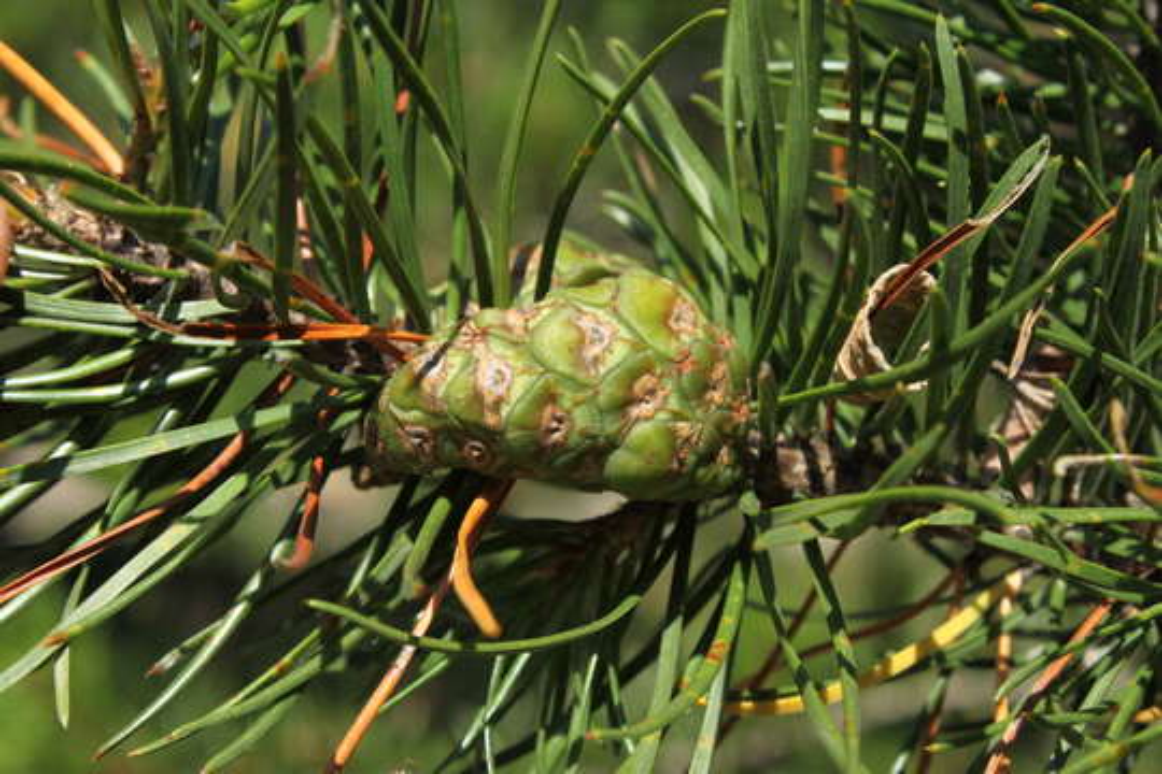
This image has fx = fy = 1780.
Question: Wider than 10 millimetres? I mean the green pine cone near 575,394.
Answer: Yes.

Question: Actual length of the green pine cone near 575,394, please. No need to be exact. Don't use digits.
Answer: Thirty-nine millimetres.

Question: what is distance of the green pine cone near 575,394 to the camera
No need to be exact. Don't use digits.
Answer: One hundred ninety-one millimetres.

Question: camera to the orange dried needle near 310,499 distance pls
No need to be exact. Don't use digits.
Answer: Two hundred one millimetres.

